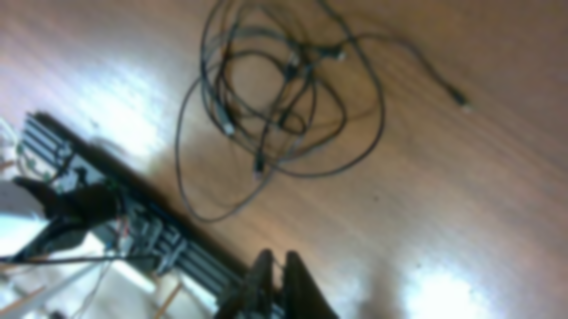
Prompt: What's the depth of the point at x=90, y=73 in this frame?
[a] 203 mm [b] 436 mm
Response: [b] 436 mm

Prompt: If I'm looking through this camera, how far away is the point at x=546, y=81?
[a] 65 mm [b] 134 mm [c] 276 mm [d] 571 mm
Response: [c] 276 mm

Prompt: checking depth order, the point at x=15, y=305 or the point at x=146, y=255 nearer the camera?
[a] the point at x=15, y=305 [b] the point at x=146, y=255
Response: [b] the point at x=146, y=255

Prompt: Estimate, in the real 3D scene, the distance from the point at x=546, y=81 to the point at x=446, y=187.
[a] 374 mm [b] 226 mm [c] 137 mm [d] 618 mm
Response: [c] 137 mm

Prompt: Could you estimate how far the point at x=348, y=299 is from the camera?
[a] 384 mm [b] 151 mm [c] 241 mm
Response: [a] 384 mm

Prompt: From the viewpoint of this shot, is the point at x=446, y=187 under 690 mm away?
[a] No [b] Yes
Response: [b] Yes

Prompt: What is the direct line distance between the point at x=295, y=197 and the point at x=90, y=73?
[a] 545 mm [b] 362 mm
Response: [b] 362 mm

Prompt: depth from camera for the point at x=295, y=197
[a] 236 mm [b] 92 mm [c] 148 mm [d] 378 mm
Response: [d] 378 mm

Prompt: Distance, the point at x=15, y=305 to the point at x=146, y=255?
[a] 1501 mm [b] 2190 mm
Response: [a] 1501 mm

